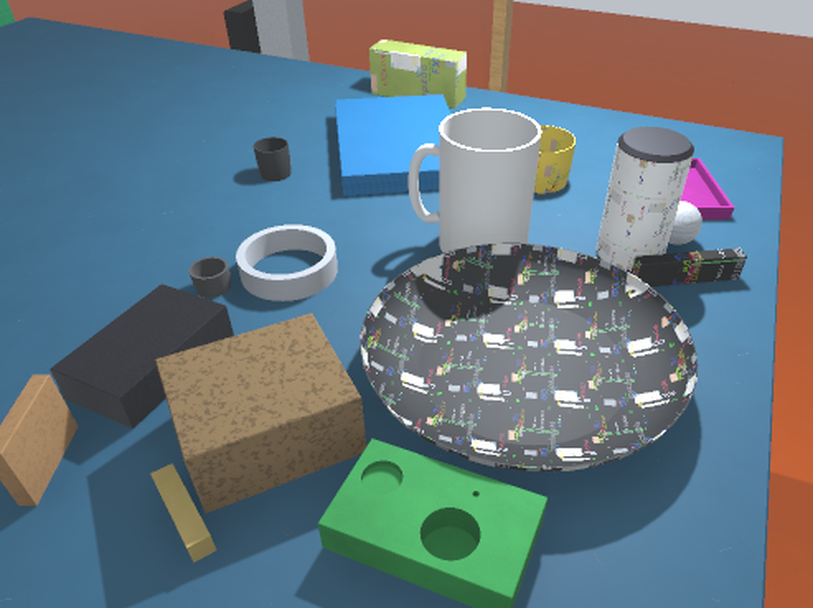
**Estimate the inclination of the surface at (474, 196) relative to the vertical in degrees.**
1

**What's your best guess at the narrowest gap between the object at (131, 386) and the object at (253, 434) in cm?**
1.8

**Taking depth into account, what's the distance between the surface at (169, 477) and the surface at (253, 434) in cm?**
7.4

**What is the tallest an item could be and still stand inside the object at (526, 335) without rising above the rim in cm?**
3.2

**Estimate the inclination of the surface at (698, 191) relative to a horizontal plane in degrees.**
1

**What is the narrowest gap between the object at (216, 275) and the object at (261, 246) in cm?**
0.8

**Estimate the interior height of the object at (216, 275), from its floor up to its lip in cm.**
1.7

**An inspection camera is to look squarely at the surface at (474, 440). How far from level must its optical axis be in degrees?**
68

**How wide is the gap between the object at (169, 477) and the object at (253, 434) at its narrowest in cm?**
0.4

